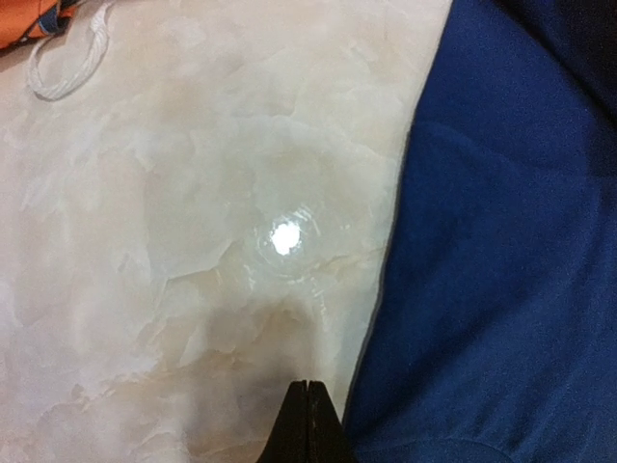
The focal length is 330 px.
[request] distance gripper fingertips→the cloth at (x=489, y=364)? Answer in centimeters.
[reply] 6.7 centimeters
